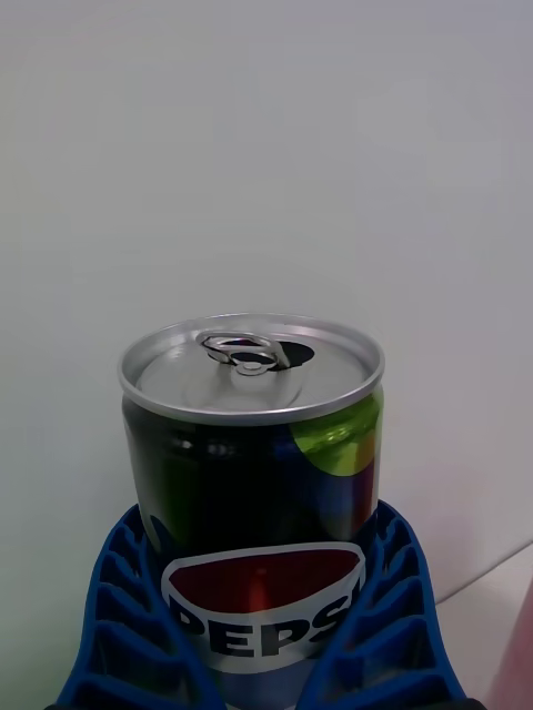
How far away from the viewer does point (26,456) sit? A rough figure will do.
187mm.
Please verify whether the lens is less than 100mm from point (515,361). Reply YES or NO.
NO.
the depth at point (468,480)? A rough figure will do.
385mm.
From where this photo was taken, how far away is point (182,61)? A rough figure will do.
169mm.
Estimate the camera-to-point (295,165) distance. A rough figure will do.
203mm.
